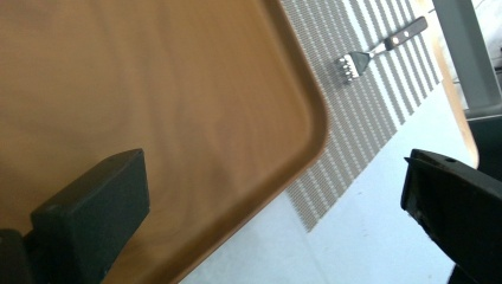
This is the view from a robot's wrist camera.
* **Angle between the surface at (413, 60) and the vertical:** 89°
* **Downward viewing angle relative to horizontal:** 56°
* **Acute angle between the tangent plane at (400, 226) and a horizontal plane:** 0°
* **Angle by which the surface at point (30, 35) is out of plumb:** 89°
